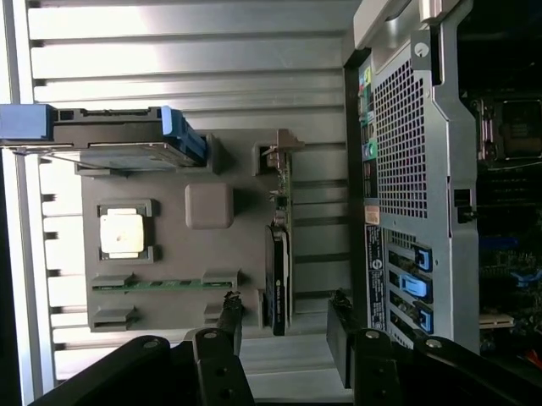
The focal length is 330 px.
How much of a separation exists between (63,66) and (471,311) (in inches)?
16.59

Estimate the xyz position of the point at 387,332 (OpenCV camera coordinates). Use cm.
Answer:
(12.1, 13.0, 34.1)

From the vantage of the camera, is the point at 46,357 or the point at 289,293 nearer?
the point at 289,293

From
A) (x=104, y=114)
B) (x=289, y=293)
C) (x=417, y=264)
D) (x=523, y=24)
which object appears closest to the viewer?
(x=104, y=114)

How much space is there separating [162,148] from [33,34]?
266 millimetres

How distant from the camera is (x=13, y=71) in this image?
1.126 feet

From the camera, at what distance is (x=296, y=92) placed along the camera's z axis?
35.2 cm

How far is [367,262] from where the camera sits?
344 mm

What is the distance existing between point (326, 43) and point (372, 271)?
0.24m

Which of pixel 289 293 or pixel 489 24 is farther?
pixel 489 24

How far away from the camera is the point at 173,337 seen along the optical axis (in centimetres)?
35.6

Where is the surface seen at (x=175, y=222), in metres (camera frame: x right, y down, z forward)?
(-0.098, 0.016, 0.347)

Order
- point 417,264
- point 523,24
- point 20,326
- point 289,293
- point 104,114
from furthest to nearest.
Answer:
1. point 20,326
2. point 523,24
3. point 289,293
4. point 417,264
5. point 104,114

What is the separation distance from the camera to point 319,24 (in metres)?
0.35

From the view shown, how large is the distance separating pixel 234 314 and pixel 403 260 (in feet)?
0.60

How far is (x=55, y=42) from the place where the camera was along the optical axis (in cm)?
34.4

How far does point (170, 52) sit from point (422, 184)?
11.10 inches

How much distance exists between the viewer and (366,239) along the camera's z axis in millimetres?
341

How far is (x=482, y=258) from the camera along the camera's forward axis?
0.35m

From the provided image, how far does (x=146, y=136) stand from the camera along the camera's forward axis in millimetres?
195

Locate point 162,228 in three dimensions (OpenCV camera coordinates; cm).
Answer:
(-11.2, 2.3, 34.6)

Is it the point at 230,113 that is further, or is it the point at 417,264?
the point at 230,113

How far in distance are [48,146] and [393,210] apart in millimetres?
247
